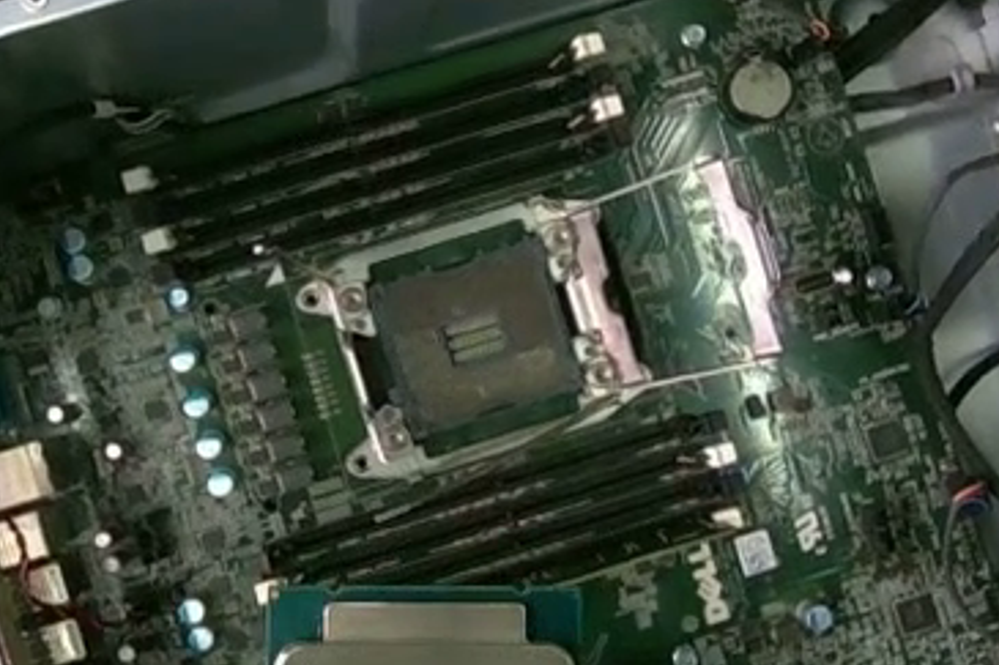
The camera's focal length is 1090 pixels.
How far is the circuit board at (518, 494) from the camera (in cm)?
35.5
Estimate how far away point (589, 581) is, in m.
0.35
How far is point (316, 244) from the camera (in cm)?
35.2
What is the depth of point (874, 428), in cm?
35.6
